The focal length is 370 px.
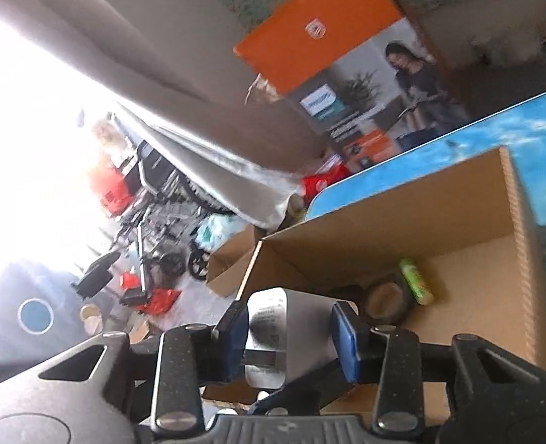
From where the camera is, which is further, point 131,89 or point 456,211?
point 131,89

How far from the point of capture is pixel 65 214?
221.3cm

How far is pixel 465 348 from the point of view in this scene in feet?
0.250

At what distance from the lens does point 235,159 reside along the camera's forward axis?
145.3 cm

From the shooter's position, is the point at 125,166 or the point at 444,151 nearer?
the point at 444,151

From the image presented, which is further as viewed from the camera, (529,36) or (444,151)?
(529,36)

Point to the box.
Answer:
[519, 238]

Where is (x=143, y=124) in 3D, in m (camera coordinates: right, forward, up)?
(-0.539, 1.459, 0.400)

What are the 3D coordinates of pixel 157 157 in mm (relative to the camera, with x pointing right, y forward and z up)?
(-593, 1852, 332)

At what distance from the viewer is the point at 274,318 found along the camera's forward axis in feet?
0.442

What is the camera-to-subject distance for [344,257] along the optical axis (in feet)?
1.491

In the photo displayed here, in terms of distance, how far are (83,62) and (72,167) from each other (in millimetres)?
1277

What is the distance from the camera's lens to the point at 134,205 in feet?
6.230

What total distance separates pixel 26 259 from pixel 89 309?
0.526 meters

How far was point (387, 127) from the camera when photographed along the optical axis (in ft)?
3.656

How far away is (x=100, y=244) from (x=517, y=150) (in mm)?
2429

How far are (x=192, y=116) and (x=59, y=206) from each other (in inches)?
55.55

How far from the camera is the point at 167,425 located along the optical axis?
2.23 inches
